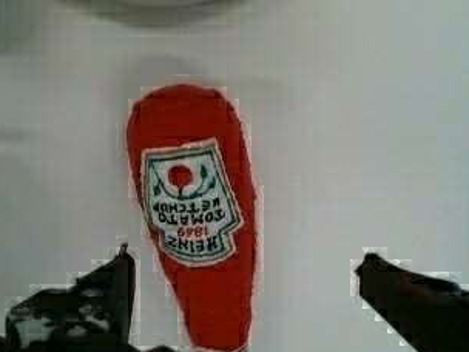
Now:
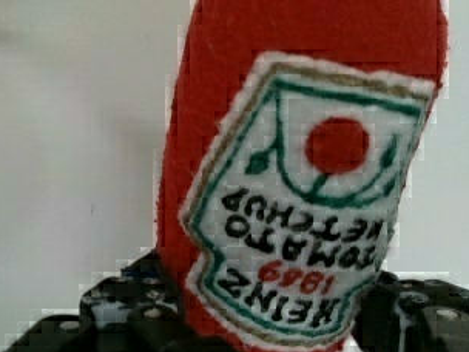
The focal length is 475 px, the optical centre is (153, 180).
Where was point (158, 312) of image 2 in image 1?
on the gripper
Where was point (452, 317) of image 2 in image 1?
on the gripper
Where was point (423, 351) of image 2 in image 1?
on the gripper
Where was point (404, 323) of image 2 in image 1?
on the gripper
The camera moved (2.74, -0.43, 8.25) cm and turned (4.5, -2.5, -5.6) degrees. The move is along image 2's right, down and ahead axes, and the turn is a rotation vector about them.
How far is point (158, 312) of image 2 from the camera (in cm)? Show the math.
Same point in image 1: it moves with the camera, so can't triangulate
Depth by eye ≈ 10.9 cm
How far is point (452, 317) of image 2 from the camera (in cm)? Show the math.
Same point in image 1: it moves with the camera, so can't triangulate
Depth by eye ≈ 10.8 cm
